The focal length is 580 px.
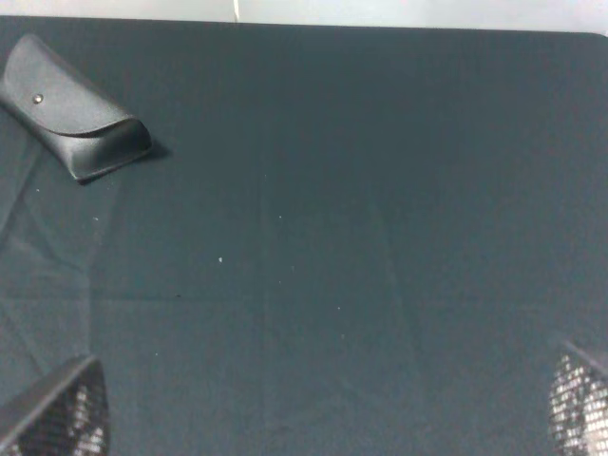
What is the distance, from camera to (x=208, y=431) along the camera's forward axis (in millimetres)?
362

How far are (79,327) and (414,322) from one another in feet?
0.77

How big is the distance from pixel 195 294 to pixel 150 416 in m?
0.09

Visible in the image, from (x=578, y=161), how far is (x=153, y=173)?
1.239ft

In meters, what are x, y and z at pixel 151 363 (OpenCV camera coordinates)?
(-0.103, 0.090, 0.389)

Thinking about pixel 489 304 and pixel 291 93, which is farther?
pixel 291 93

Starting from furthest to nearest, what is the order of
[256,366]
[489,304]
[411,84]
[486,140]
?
[411,84]
[486,140]
[489,304]
[256,366]

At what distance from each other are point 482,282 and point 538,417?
0.10 m

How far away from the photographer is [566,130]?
1.813 feet

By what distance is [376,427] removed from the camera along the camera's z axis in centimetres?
36.7

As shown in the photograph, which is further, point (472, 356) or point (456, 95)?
point (456, 95)

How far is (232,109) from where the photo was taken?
0.56 metres

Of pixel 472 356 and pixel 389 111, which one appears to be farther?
pixel 389 111

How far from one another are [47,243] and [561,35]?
0.57 m

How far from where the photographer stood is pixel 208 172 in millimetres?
504

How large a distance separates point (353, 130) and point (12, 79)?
317mm

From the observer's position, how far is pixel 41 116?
0.50 meters

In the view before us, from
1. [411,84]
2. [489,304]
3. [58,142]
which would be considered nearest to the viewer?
[489,304]

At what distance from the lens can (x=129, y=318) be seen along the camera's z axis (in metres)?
0.41

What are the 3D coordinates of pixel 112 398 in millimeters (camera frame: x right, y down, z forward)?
(-123, 108, 371)

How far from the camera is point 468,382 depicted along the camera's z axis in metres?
0.39

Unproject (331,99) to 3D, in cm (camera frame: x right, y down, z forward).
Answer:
(2.5, -12.8, 57.4)

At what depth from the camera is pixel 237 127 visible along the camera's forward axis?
543 millimetres
